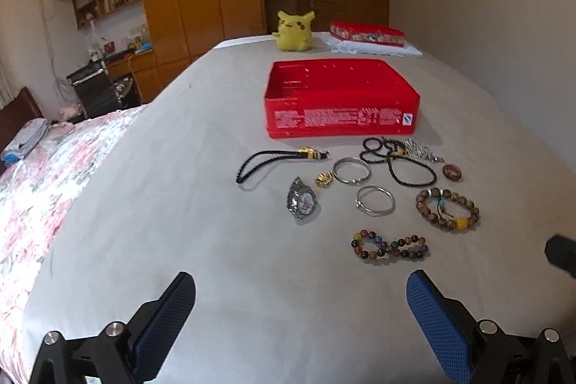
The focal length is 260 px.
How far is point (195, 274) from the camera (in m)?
0.239
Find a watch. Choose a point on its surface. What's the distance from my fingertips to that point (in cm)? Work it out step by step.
Where the fingertips would meet: pixel (301, 266), depth ≈ 13.1 cm
Watch: pixel (302, 200), depth ≈ 29.5 cm
Forward = object depth - fingertip depth = 29.5 - 13.1 = 16.4 cm
Right of the fingertips ≈ 0.1 cm
Down from the fingertips ≈ -3.1 cm
Total distance = sqrt(forward^2 + right^2 + down^2) = sqrt(16.4^2 + 0.1^2 + (-3.1)^2) = 16.7 cm
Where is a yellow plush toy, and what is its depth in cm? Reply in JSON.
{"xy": [292, 35], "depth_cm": 78.3}
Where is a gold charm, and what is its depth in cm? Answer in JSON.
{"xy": [323, 179], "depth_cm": 32.3}
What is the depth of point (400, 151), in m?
0.354
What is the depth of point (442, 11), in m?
1.334
